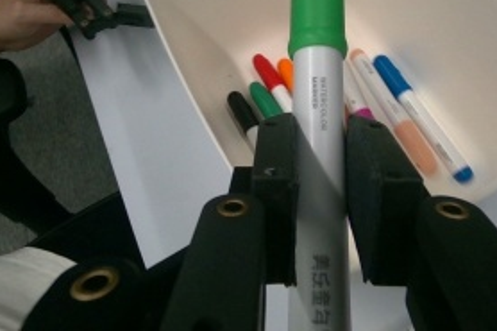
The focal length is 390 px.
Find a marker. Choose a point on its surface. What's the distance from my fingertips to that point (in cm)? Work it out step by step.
Where the fingertips would meet: pixel (311, 139), depth ≈ 11.2 cm
Marker: pixel (399, 88), depth ≈ 33.9 cm
Forward = object depth - fingertip depth = 33.9 - 11.2 = 22.7 cm
Right of the fingertips ≈ 9.5 cm
Down from the fingertips ≈ -3.1 cm
Total distance = sqrt(forward^2 + right^2 + down^2) = sqrt(22.7^2 + 9.5^2 + (-3.1)^2) = 24.8 cm
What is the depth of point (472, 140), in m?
0.312
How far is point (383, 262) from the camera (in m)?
0.075
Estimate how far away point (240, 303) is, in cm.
4.9
